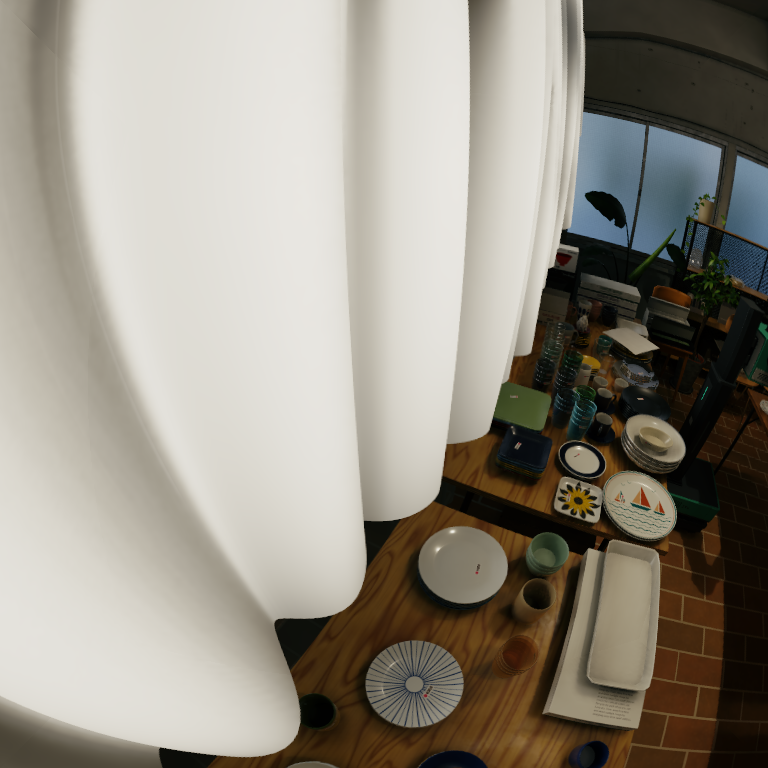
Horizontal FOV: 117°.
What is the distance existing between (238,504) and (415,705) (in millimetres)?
607

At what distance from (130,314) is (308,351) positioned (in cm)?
10.5

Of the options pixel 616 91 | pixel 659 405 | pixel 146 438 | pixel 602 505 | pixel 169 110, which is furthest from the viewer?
pixel 616 91

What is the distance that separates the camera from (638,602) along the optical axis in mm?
620

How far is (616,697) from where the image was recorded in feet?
1.50

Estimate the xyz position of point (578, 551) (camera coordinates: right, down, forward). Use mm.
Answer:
(751, 647, 1224)

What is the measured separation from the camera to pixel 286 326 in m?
0.20

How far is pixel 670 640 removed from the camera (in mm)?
1056

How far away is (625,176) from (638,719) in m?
3.91

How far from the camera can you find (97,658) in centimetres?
8.1

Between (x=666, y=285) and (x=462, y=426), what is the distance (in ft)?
11.88

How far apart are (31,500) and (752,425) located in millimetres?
3995

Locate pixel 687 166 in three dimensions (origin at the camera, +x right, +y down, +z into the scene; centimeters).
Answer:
(279.1, -200.0, 225.4)

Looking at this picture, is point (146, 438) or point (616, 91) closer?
point (146, 438)

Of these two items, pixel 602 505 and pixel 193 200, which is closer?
pixel 193 200

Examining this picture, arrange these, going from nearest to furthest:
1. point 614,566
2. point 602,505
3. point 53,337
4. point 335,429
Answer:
point 53,337, point 335,429, point 614,566, point 602,505

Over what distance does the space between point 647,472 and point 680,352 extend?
6.536 feet

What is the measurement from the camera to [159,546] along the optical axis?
146 millimetres

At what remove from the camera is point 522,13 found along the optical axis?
0.954 ft

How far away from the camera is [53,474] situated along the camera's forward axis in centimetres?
8.0

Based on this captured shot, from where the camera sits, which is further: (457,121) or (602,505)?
(602,505)

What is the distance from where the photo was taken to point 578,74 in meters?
1.10

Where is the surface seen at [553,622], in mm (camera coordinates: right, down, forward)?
(390, 549, 686)
